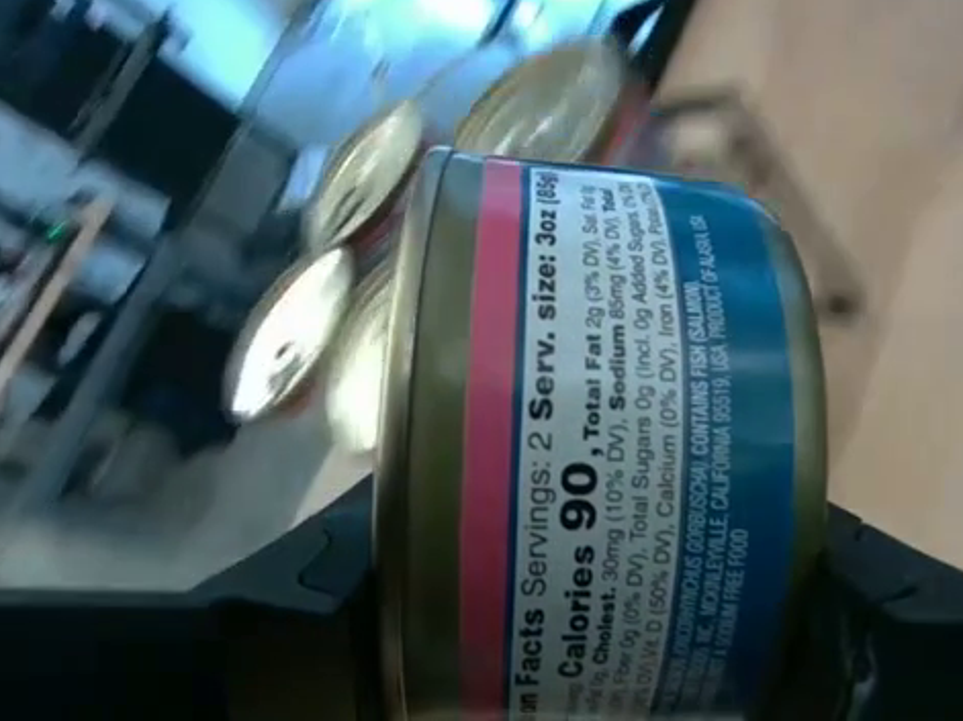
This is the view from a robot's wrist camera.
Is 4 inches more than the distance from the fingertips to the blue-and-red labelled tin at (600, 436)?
yes
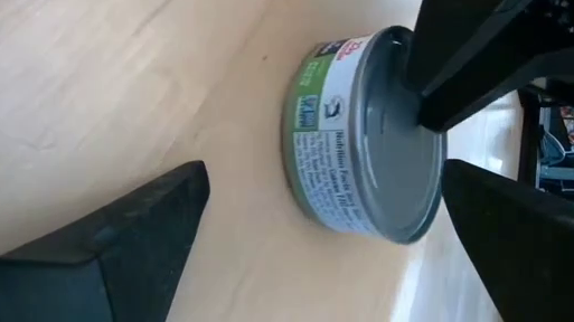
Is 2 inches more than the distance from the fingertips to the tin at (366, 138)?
yes
